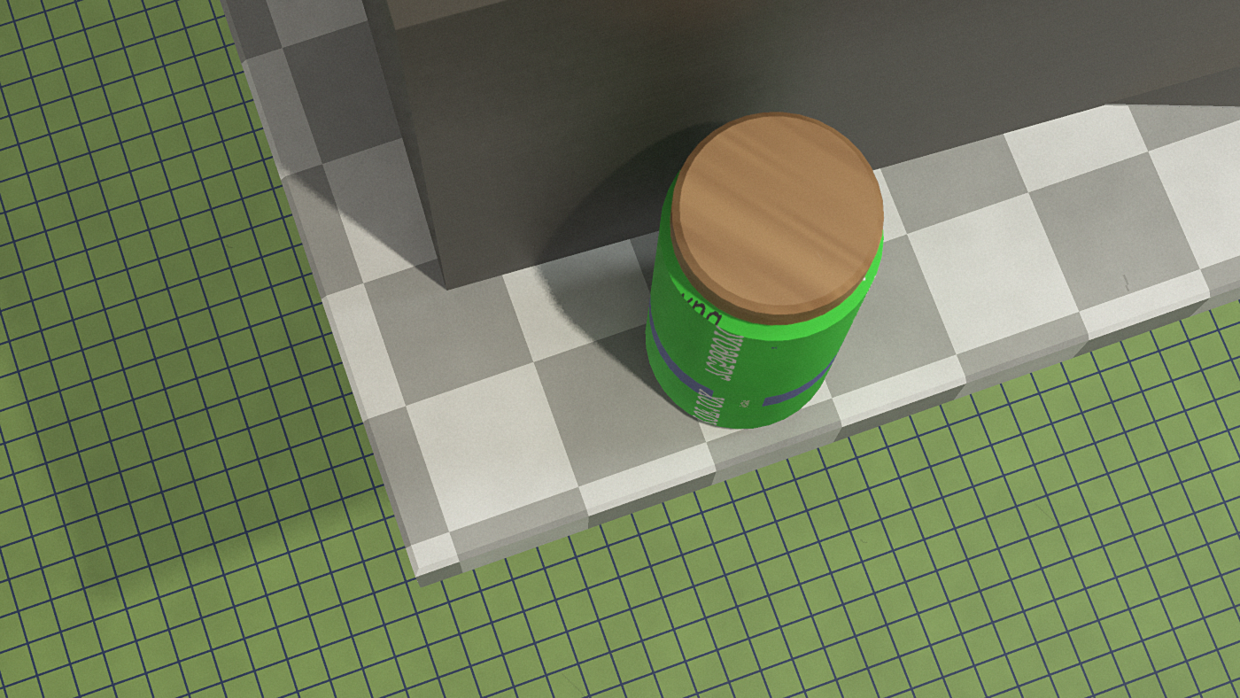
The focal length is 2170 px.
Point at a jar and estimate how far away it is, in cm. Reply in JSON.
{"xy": [761, 267], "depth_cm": 57.2}
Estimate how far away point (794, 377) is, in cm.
63.8
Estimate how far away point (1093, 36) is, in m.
0.66
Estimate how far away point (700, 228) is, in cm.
57.4
